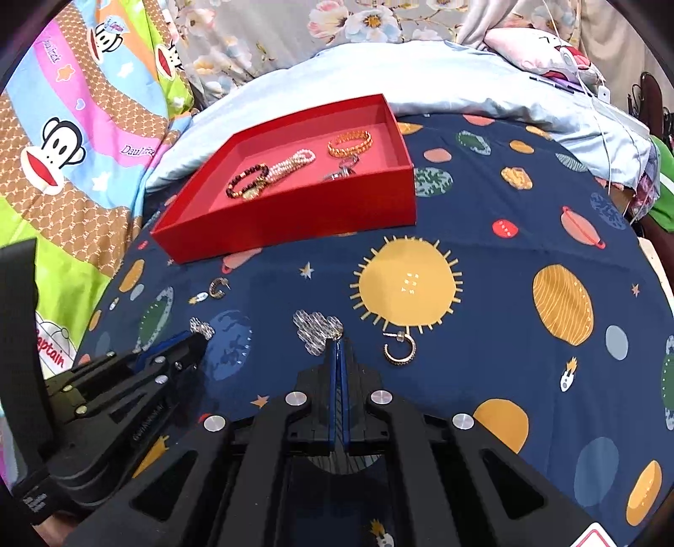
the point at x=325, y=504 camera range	94 mm
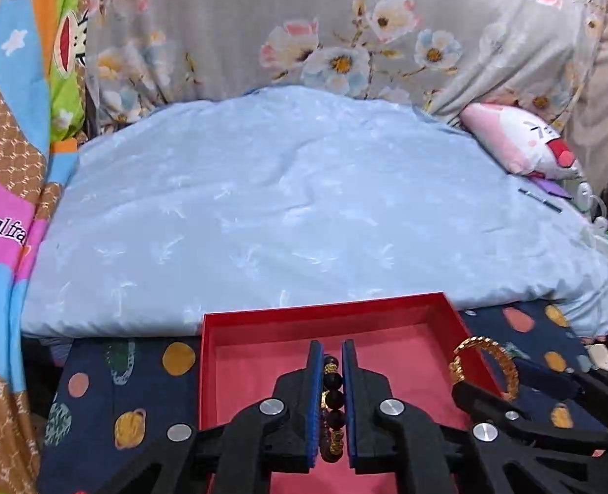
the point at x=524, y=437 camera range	85 mm
